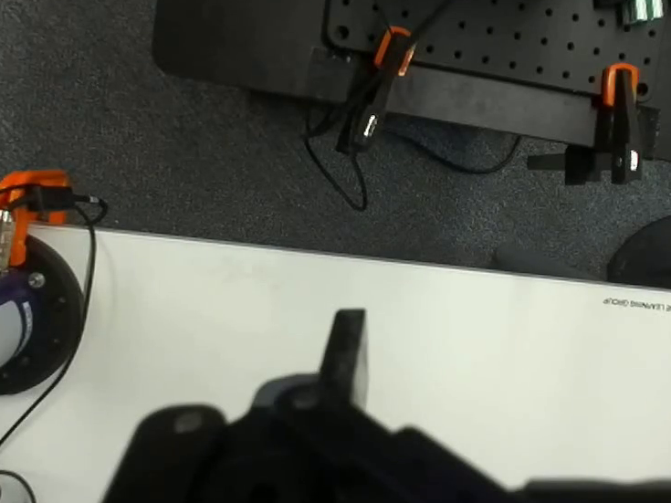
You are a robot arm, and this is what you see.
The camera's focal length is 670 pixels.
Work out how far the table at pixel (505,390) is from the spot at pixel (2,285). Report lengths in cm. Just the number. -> 50.4
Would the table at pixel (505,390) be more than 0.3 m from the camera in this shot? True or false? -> true
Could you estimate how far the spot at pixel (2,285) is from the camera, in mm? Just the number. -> 626
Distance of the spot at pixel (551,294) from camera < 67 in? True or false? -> true
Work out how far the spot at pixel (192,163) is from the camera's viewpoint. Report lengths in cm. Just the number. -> 146.5
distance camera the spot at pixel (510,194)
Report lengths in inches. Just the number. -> 59.6
